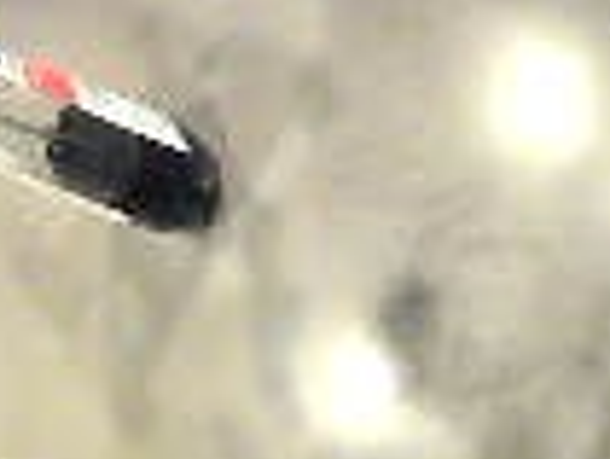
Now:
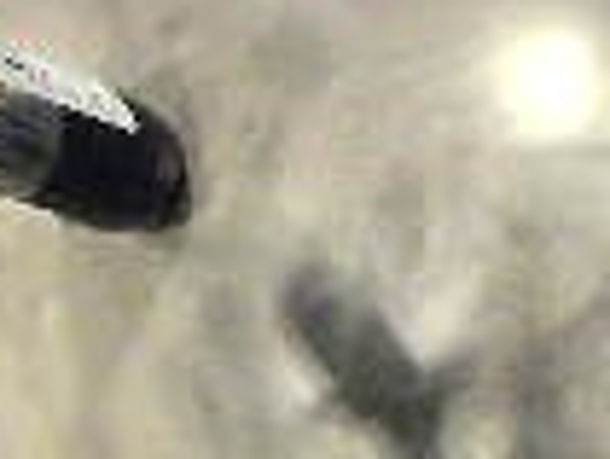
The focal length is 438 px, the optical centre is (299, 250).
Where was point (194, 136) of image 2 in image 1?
[225, 153]
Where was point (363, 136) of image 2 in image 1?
[365, 161]
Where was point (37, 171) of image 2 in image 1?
[100, 190]
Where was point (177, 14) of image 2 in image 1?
[204, 52]
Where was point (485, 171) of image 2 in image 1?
[463, 189]
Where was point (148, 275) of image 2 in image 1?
[182, 276]
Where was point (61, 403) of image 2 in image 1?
[100, 394]
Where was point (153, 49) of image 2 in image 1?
[184, 83]
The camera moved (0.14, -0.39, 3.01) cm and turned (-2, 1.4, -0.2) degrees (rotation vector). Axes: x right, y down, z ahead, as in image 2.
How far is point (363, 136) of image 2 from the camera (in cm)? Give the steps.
Match in image 1: (365, 161)
Lens distortion: small
Without the rotation = (365, 161) rotated by (2, -1.4, 0.2) degrees = (355, 146)
Disparity in y = 146 − 136 = 10 px
Pixels from centre = 146 − 250 = -104 px
Depth = (focal length × move down − pixels from centre × move ahead) ÷ disparity = (438 × (-0.39) − (-104) × 3.01) ÷ 10 = (-170.82 − (-313.04)) ÷ 10 = 142.22 ÷ 10 = 14.2 cm
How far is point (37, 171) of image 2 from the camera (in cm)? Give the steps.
Match in image 1: (100, 190)
Lens distortion: too large to triangulate
Estimated depth ≈ 11.2 cm
